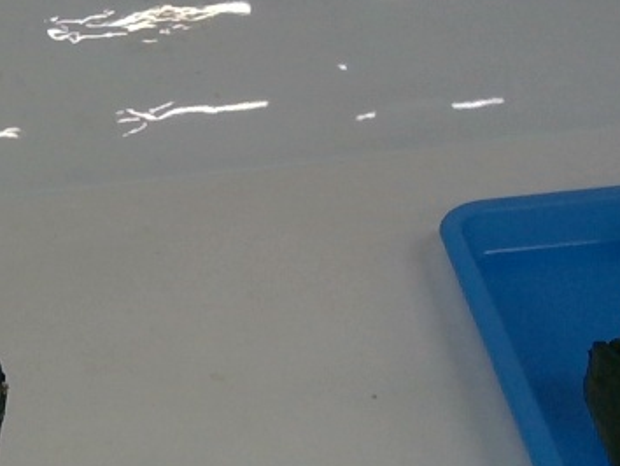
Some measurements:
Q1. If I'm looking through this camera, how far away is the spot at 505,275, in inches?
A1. ~18.9 in

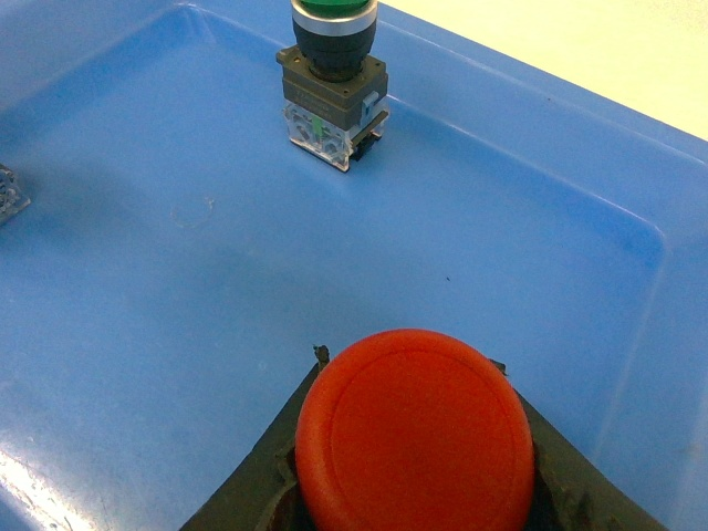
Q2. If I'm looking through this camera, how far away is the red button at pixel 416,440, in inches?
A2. ~2.7 in

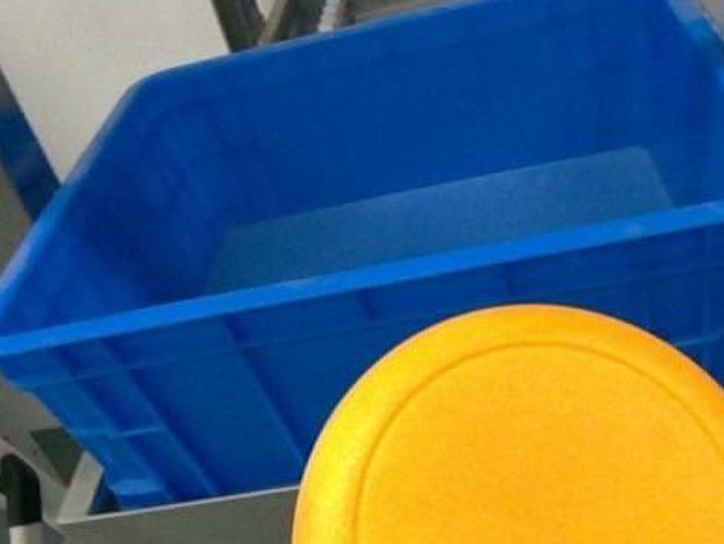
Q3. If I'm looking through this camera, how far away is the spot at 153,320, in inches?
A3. ~14.8 in

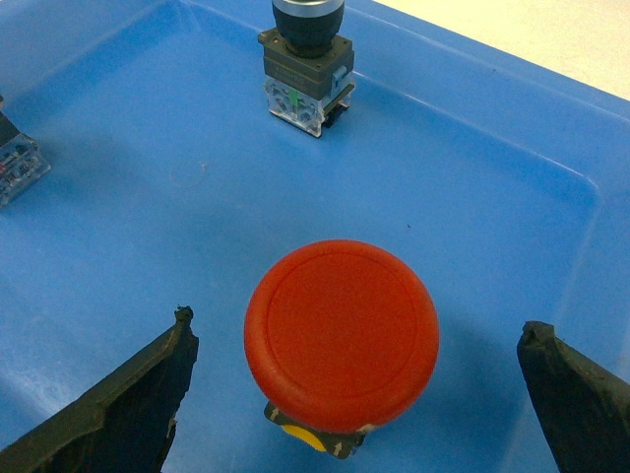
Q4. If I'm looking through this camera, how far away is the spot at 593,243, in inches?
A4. ~6.7 in

